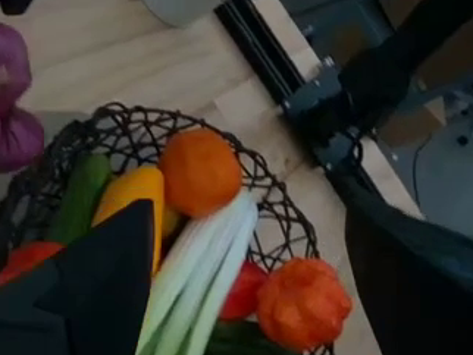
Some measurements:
Question: Project the fingertip-to-cucumber at (88, 179) vector onto the approach axis: how long is it? A rough figure will do.
Answer: Something like 26 centimetres.

Question: Project the fingertip-to-red pepper at (240, 307) vector onto the approach axis: how long is it? A rough figure will do.
Answer: Something like 24 centimetres.

Question: Is the cucumber at (88, 179) rightward of where the gripper currently is? (Y/N)
Answer: N

Question: In the tool frame, where vertically is the red pepper at (240, 307) compared with the gripper's line of pointing? A rough figure will do.
Answer: Go 22 centimetres down.

